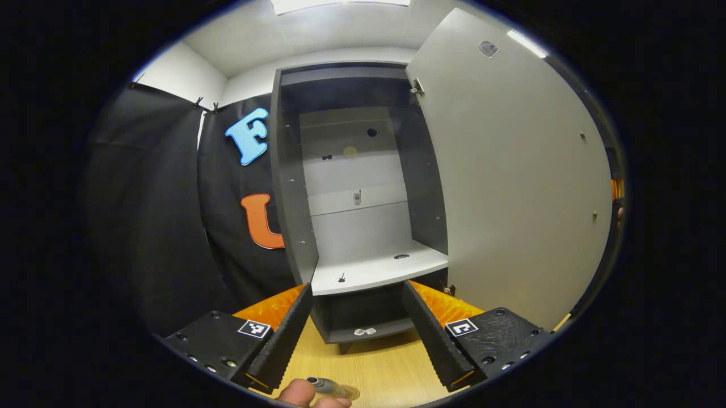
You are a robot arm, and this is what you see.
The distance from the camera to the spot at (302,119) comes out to 58.4 cm.
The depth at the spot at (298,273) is 31.9 cm.
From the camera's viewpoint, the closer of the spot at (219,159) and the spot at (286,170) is the spot at (286,170).
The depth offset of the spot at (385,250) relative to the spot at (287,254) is 25.3 cm.
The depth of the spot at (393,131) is 63.2 cm.
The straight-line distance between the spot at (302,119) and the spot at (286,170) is 36.1 cm.
